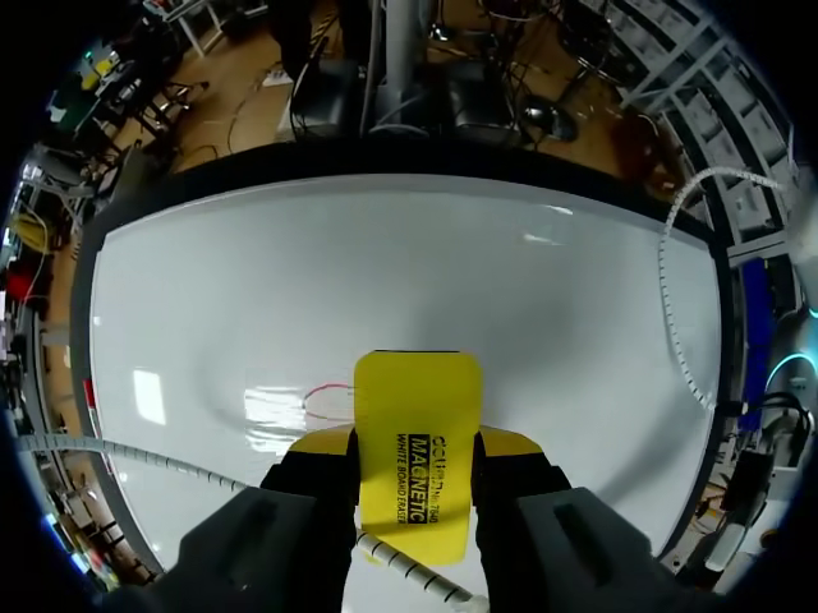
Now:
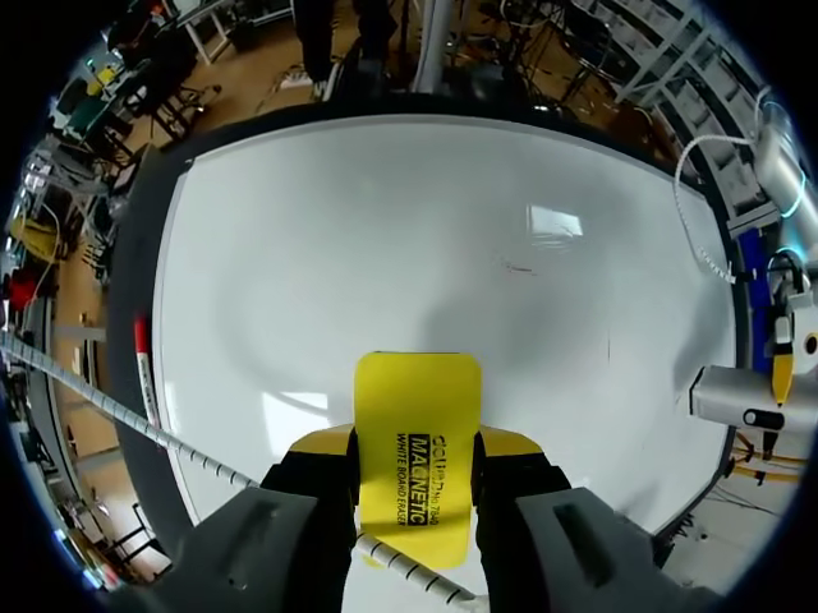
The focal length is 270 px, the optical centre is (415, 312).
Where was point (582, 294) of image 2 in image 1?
hidden
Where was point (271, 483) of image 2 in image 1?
on the gripper
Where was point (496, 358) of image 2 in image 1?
hidden
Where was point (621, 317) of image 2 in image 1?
hidden
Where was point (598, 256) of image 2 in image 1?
hidden
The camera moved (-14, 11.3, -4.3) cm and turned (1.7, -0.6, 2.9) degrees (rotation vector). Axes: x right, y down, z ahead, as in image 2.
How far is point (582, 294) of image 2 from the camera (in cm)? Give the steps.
Same point in image 1: hidden, so can't triangulate
Depth ≈ 20.7 cm
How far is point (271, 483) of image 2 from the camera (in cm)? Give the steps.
Same point in image 1: it moves with the camera, so can't triangulate
Depth ≈ 5.6 cm
